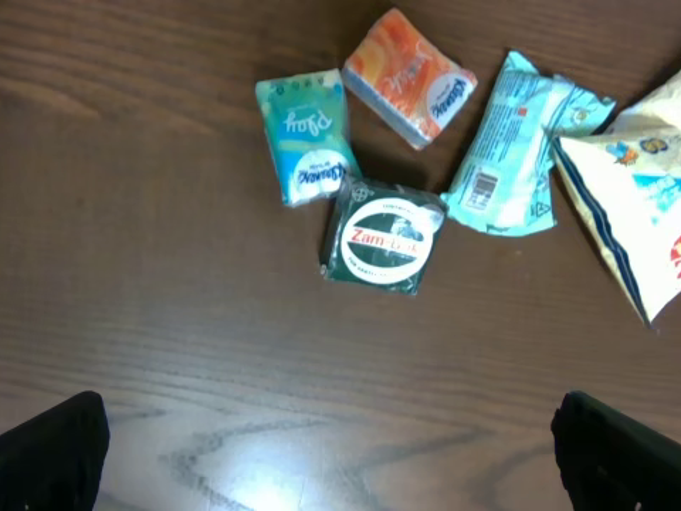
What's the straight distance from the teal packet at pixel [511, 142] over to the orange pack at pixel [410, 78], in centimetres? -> 7.6 centimetres
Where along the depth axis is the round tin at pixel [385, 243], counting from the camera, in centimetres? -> 27.7 centimetres
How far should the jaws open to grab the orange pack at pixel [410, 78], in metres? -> 0.073 metres
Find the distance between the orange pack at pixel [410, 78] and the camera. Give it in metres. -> 0.283 metres
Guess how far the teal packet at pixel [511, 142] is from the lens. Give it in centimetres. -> 29.2 centimetres
